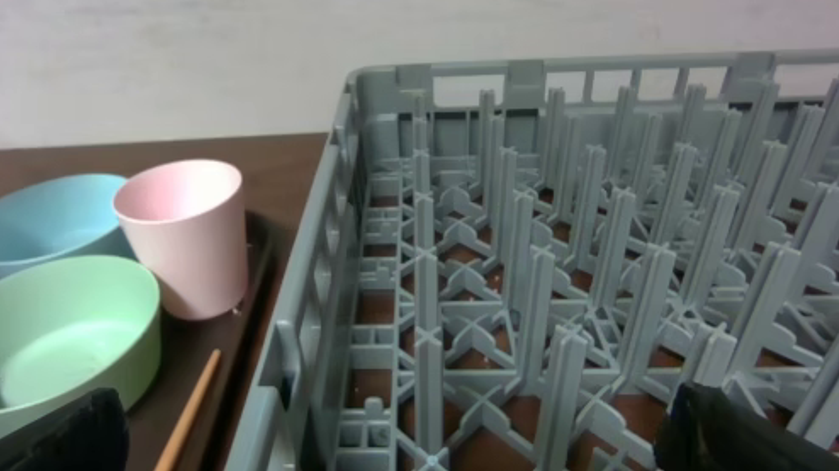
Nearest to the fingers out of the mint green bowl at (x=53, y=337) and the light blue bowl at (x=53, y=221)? the mint green bowl
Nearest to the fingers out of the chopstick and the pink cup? the chopstick
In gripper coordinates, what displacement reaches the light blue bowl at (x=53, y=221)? left 10.3 inches, down 3.8 inches and forward 12.5 inches
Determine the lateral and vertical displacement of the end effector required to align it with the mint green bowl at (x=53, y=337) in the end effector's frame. left 8.1 inches and down 5.0 inches
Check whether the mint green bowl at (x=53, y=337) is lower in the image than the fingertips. no
